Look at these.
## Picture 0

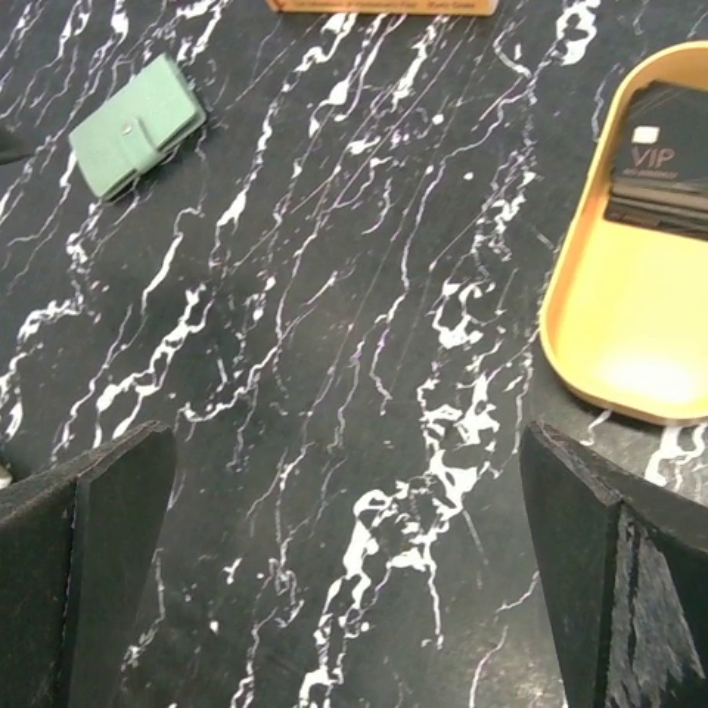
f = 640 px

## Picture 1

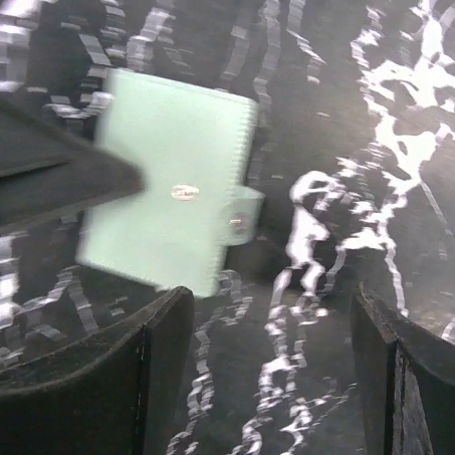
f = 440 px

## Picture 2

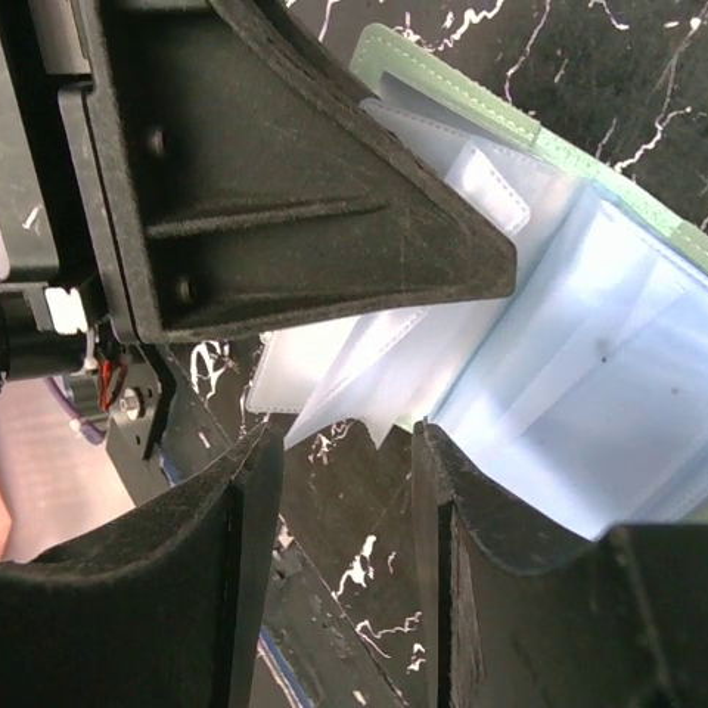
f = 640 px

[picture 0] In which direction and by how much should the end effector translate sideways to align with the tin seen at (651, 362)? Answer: Right 15.1 cm.
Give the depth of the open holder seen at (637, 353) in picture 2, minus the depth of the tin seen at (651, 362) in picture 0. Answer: -17.4 cm.
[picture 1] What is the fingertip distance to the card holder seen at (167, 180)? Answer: ~10.6 cm.
